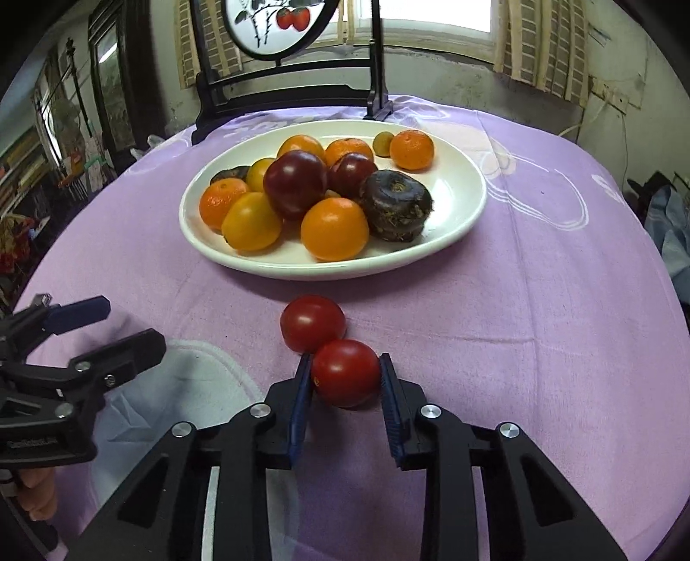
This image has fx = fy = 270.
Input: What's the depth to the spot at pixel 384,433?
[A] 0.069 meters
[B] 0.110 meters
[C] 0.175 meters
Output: B
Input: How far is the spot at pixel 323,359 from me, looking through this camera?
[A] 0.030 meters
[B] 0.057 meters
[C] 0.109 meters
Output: C
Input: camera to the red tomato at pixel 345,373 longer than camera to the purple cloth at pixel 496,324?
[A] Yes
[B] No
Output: B
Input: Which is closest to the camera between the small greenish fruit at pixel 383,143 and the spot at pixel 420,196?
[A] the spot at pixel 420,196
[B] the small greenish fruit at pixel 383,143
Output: A
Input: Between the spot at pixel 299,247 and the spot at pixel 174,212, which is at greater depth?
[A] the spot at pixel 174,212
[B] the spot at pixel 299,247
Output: A
